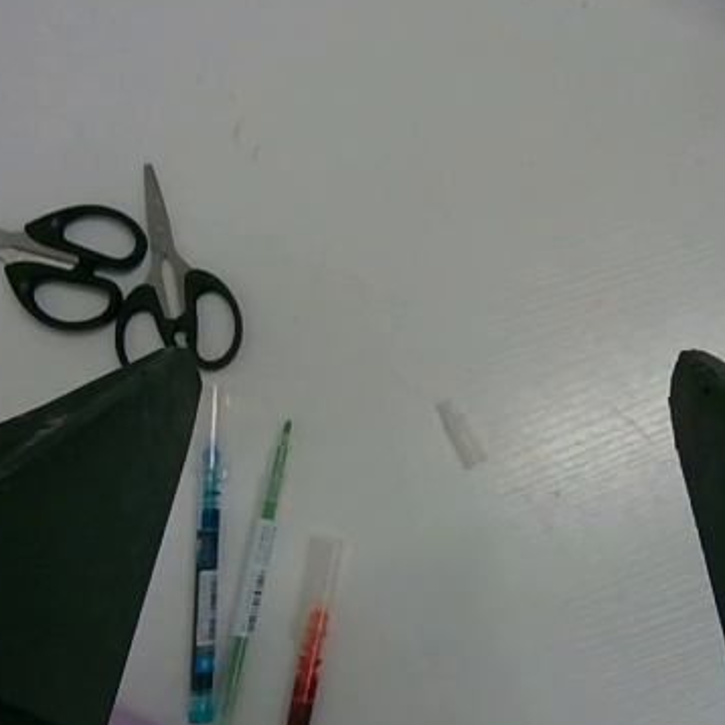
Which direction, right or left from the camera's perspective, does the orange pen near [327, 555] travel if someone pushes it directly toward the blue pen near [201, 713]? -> left
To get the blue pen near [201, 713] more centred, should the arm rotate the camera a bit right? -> no
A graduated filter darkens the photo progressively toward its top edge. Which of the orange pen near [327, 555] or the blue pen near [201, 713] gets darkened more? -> the orange pen
